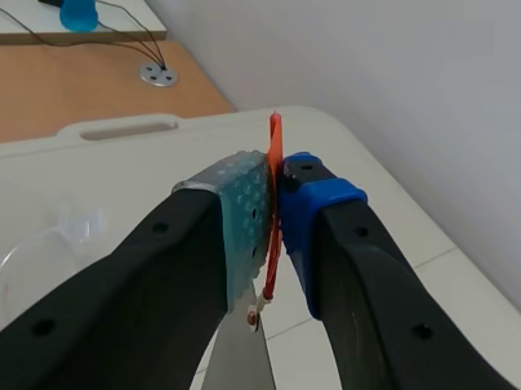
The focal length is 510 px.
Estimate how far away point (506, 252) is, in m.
0.630
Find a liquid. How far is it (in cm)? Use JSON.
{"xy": [78, 13], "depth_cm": 98.5}
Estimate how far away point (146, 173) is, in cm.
49.9
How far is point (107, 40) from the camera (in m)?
1.022
